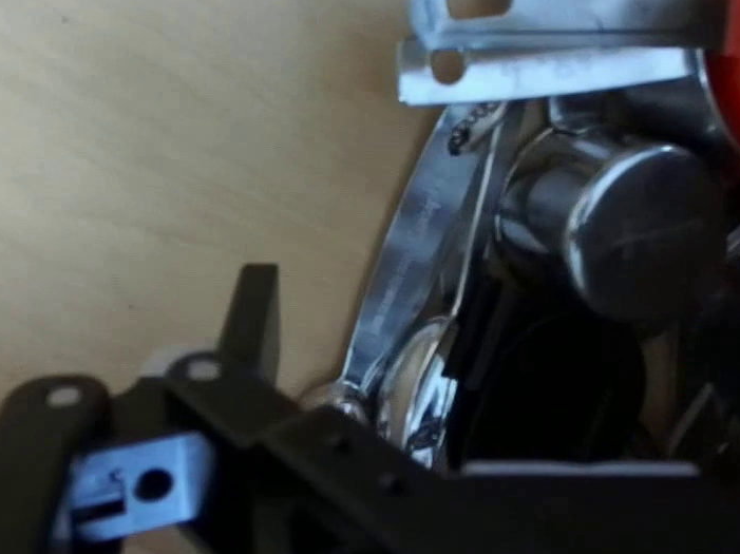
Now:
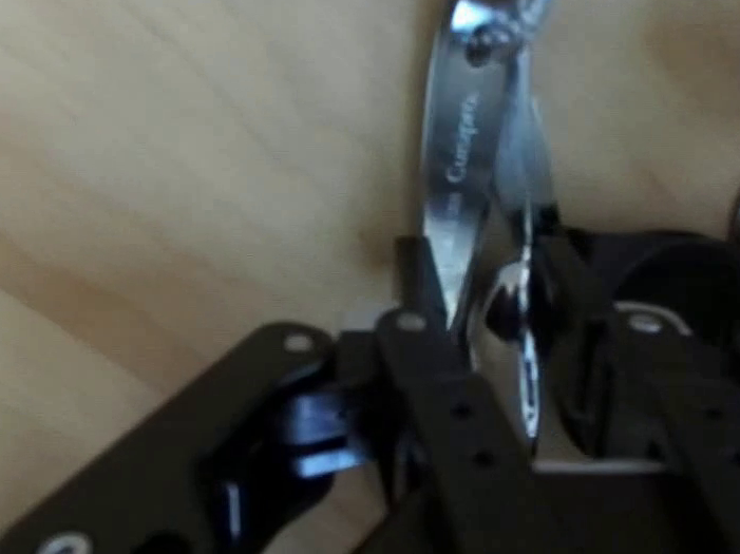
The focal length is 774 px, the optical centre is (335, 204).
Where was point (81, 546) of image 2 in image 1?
on the gripper
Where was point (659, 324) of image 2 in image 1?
on the gripper
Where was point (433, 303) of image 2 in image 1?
on the gripper
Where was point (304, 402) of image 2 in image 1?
on the gripper
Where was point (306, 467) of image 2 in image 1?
on the gripper
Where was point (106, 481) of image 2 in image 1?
on the gripper
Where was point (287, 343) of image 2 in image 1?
on the gripper
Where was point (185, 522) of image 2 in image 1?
on the gripper
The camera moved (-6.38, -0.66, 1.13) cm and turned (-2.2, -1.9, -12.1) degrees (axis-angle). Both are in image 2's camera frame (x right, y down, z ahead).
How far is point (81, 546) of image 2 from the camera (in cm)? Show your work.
In image 1: it moves with the camera, so can't triangulate
Depth ≈ 8.1 cm
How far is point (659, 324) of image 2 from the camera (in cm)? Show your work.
In image 1: it moves with the camera, so can't triangulate
Depth ≈ 12.7 cm
